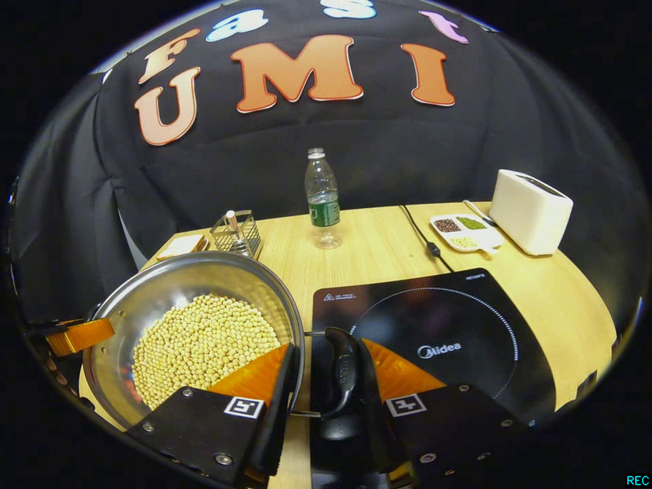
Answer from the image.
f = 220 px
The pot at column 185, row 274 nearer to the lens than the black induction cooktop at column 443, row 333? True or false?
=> False
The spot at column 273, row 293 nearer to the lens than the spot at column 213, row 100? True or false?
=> True
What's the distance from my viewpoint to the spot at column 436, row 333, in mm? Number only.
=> 196
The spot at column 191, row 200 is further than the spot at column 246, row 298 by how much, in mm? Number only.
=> 406
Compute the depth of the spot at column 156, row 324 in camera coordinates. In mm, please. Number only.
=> 200
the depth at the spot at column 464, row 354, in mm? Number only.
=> 163
